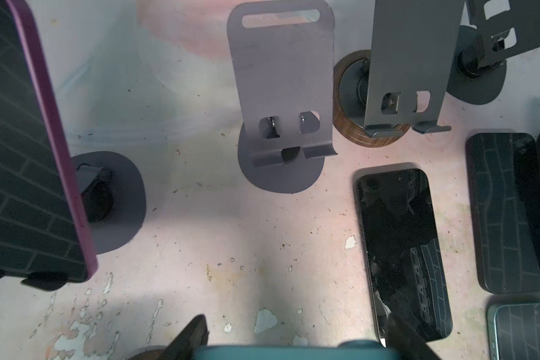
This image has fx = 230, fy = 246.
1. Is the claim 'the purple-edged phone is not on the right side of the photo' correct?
yes
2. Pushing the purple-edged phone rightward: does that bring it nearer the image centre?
yes
